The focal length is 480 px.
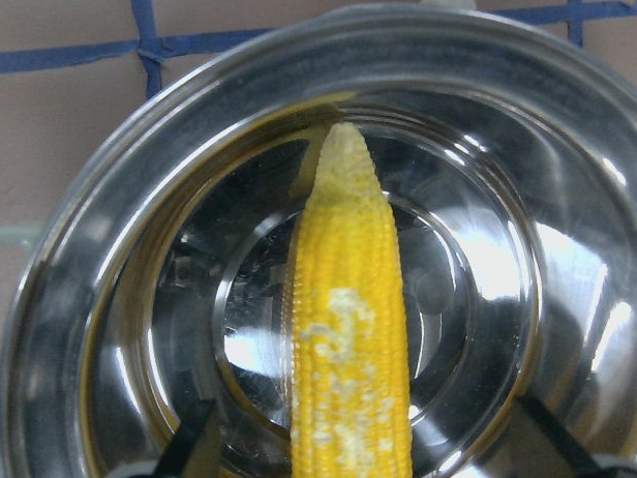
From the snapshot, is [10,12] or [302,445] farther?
[10,12]

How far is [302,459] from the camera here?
0.19 meters

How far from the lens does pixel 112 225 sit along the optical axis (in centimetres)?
13.8

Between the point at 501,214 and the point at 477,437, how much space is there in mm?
116

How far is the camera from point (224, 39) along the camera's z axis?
250mm

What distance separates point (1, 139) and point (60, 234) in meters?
0.15

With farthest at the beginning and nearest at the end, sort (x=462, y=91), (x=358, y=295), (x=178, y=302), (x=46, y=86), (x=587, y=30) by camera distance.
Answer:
1. (x=587, y=30)
2. (x=46, y=86)
3. (x=178, y=302)
4. (x=358, y=295)
5. (x=462, y=91)

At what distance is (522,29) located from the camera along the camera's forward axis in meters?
0.14

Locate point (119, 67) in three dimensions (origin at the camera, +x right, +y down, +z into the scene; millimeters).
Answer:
(-101, -87, 243)

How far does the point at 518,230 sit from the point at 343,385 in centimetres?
11.5

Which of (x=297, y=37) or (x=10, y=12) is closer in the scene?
(x=297, y=37)

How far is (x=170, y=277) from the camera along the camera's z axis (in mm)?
209

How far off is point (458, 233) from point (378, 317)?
0.279ft

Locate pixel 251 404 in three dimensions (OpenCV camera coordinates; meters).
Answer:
(-0.034, 0.084, 0.243)

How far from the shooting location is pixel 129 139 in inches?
5.09

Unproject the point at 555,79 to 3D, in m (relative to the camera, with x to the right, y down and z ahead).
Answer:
(0.075, -0.050, 0.149)

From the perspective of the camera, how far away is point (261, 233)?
0.23 meters

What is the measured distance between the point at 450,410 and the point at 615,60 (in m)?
0.23

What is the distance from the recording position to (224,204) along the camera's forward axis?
0.21 m

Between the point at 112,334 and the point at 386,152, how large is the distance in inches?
5.40

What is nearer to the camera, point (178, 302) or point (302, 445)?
point (302, 445)

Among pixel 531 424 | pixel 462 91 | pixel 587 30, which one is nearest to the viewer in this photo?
pixel 531 424

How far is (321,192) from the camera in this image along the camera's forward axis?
0.638 feet
